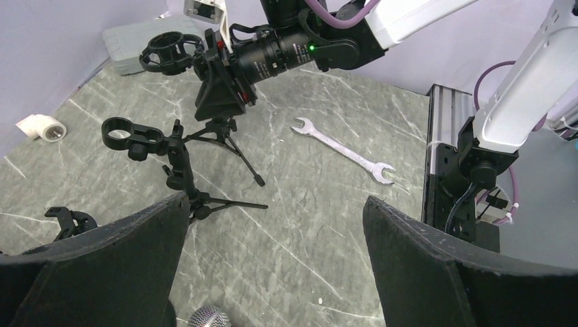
1. what's the side-to-side gap from the fingers to the shock-mount stand at column 147, row 141
Options: right 0.14 metres | left 0.14 metres
left 0.14 metres
2. if the hand moves 0.2 metres straight ahead, does it still fall short of the shock-mount stand at column 147, row 141
Options: No | Yes
No
